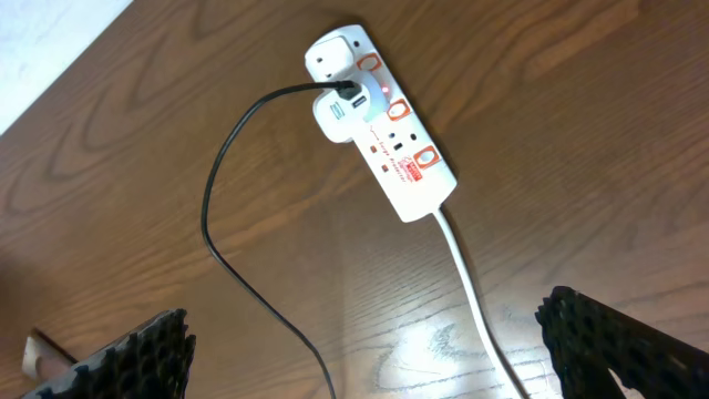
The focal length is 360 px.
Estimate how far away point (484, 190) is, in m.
0.36
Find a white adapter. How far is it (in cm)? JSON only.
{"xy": [366, 115], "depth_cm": 33.0}
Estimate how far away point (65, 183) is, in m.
0.53
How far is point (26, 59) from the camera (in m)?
0.46
